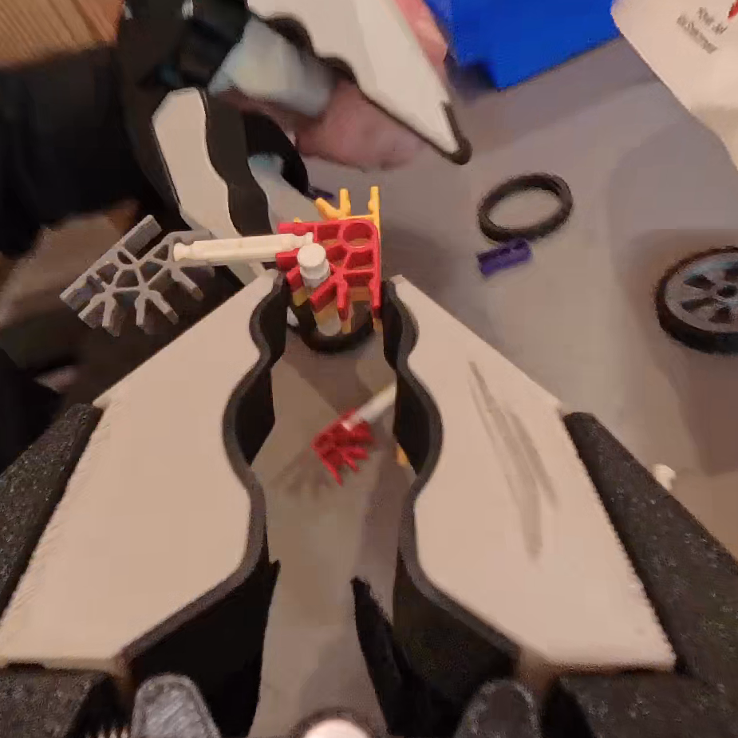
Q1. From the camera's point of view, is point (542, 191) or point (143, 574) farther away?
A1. Point (542, 191).

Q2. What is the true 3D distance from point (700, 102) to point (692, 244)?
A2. Roughly 136 millimetres.

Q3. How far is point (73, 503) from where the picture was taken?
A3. Roughly 78 millimetres.

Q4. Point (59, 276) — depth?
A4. Roughly 2161 millimetres.

